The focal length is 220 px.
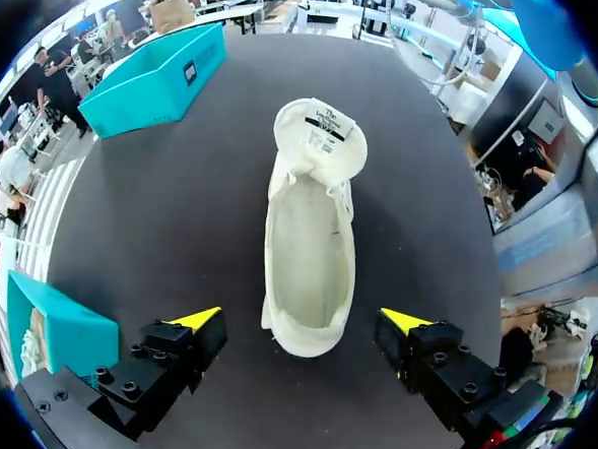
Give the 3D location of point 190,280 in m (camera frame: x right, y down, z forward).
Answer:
(-0.143, 0.073, 0.250)

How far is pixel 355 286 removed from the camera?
25.6 centimetres

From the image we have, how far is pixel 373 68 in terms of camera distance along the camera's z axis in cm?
50.7

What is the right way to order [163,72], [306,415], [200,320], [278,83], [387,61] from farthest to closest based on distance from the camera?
[387,61], [278,83], [163,72], [306,415], [200,320]

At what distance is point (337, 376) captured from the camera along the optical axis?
210 millimetres

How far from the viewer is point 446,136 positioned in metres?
0.391

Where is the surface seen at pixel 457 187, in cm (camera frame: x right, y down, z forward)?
(30.7, -7.5, 33.1)

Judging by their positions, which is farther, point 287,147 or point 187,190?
point 187,190

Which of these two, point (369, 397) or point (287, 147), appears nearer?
point (287, 147)

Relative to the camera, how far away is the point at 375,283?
0.847 feet

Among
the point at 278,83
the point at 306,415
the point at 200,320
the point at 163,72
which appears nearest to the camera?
the point at 200,320

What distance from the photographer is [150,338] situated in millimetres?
58

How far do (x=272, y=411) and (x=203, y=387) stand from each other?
0.093 m

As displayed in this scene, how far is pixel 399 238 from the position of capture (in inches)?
11.20

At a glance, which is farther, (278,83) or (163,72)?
(278,83)

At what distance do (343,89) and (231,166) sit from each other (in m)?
0.328

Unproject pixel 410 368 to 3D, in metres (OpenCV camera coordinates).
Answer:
(0.042, 0.053, 0.059)

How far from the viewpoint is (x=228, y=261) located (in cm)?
26.3

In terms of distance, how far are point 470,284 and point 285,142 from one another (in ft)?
1.128

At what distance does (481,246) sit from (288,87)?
52.0 cm

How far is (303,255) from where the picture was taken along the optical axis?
0.777ft

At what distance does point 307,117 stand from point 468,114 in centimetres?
208.9

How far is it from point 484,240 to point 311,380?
0.377 meters
